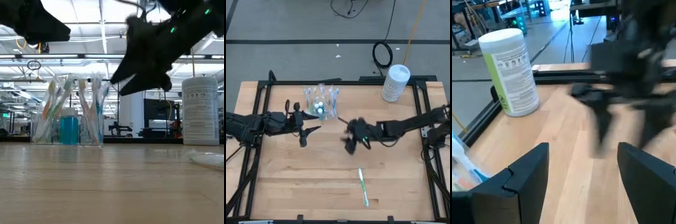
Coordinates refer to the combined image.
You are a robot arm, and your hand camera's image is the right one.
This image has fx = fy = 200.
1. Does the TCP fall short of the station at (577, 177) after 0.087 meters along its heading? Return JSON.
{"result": true}
